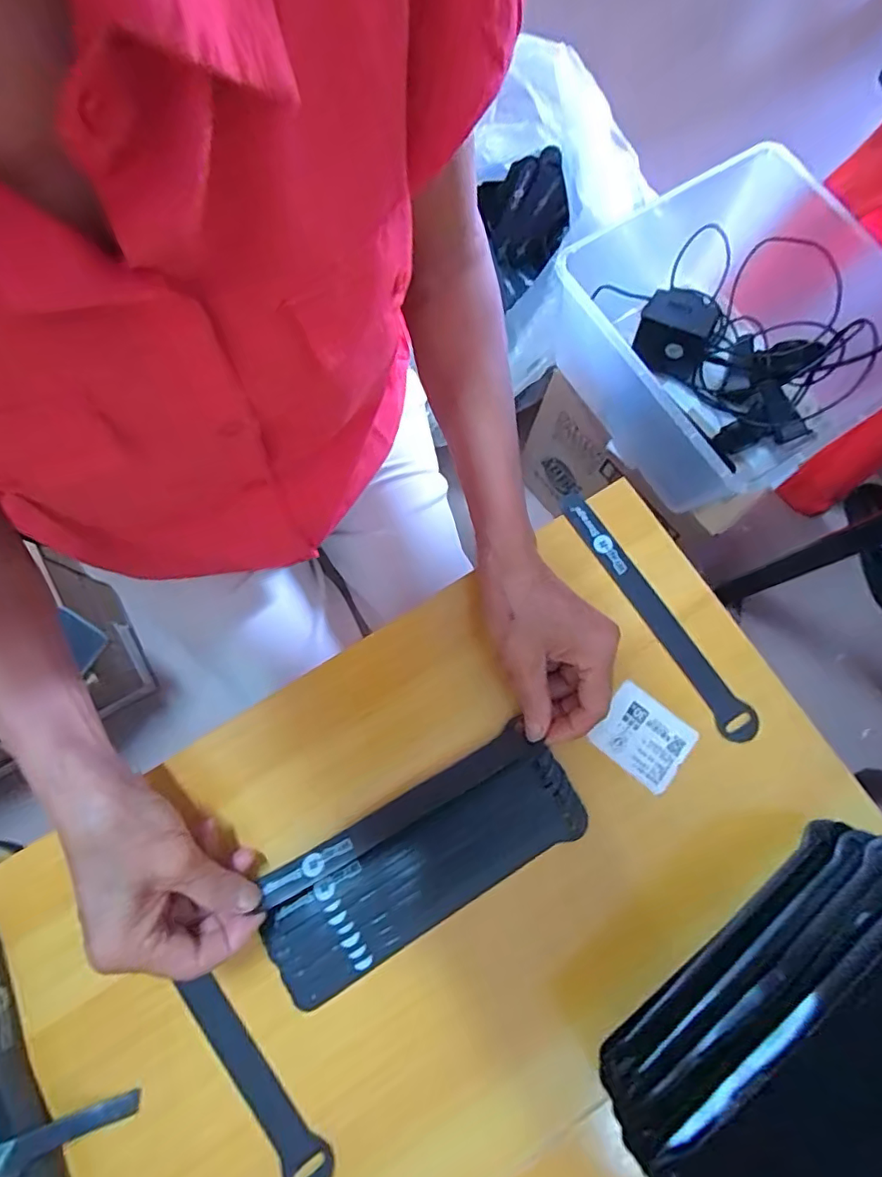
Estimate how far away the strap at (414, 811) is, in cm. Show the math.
Edges: (261, 895), (525, 737)
True size: about 18.7 cm
Apparent size = sqrt((525 - 261)^2 + (895 - 737)^2) = 308 px
Focal length: about 540 px
Depth = focal length * true size / apparent size = 540 * 18.7 / 308 = 32.8 cm
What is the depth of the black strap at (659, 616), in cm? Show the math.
Edges: (573, 491), (751, 740)
True size: about 21.0 cm
Apparent size = sqrt((751 - 573)^2 + (740 - 491)^2) = 306 px
Depth = focal length * true size / apparent size = 540 * 21.0 / 306 = 37.1 cm
